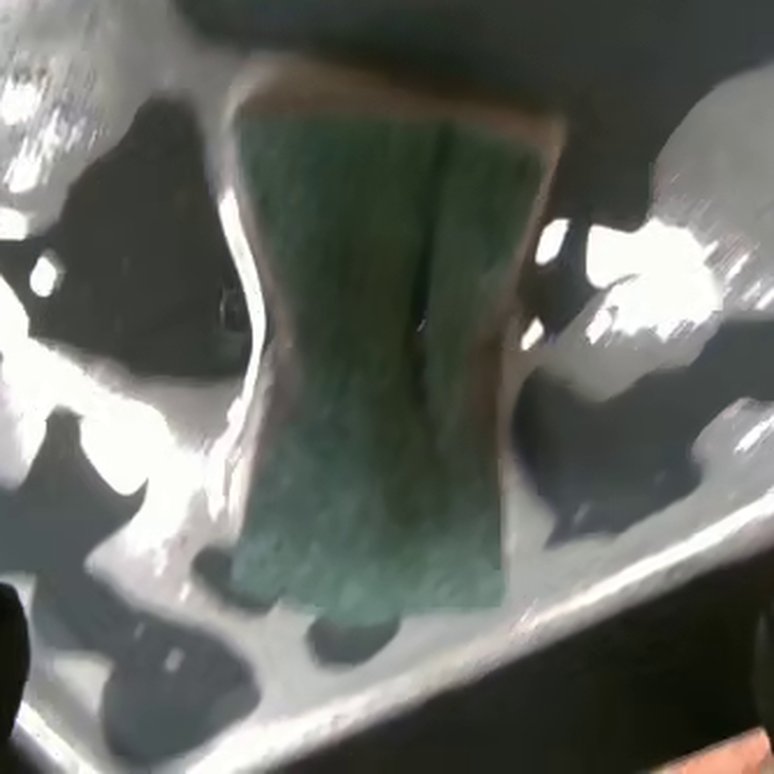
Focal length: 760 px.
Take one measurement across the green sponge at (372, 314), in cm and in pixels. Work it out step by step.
Real span ≈ 9.7 cm
Edges: (334, 619), (401, 90)
Span in the image = √((401 - 334)² + (619 - 90)²) = 533 px
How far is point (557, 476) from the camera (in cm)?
16.0
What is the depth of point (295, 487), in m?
0.133
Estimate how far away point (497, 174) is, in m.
0.117
